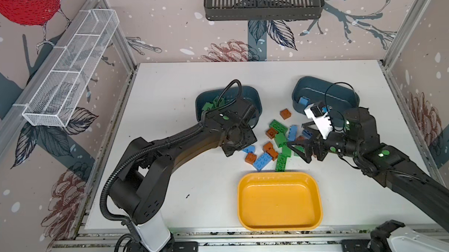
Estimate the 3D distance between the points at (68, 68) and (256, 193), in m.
0.692
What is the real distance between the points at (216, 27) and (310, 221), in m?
0.816
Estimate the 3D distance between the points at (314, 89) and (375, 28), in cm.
37.9
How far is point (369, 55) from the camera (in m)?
1.253
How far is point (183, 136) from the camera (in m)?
0.555
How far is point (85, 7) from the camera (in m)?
0.938
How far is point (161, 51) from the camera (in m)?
1.251
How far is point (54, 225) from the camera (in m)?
0.784
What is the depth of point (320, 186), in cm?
88.2
